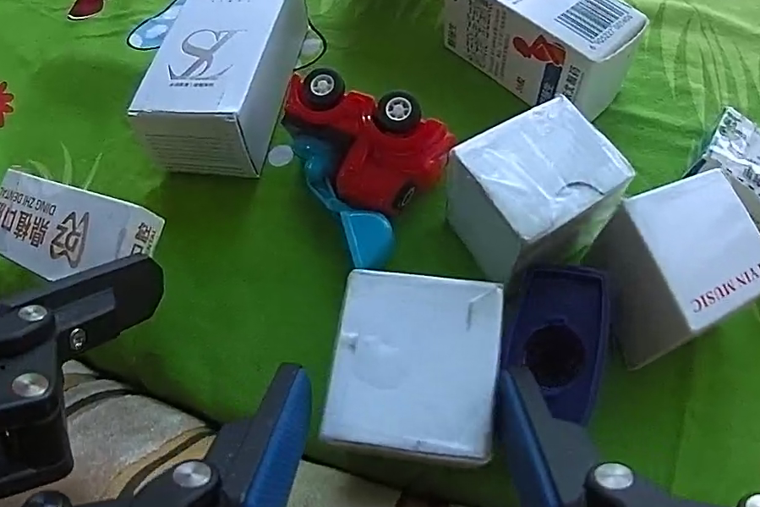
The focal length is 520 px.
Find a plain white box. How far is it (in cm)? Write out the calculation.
Position in the image: (411, 366)
Edge pixels: (403, 458), (422, 276)
Size in pixels = sqrt((422 - 403)^2 + (458 - 276)^2) = 183 px
True size: about 4.4 cm
Distance from the camera = focal length * true size / size in pixels = 520 * 4.4 / 183 = 12.5 cm
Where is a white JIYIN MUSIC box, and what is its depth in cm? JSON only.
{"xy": [694, 265], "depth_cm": 12.3}
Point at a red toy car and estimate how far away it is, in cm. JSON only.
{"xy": [373, 138], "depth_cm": 15.3}
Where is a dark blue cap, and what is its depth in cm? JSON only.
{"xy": [559, 341], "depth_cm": 13.4}
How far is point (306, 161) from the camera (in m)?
0.165
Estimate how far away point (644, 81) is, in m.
0.202
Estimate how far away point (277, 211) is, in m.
0.177
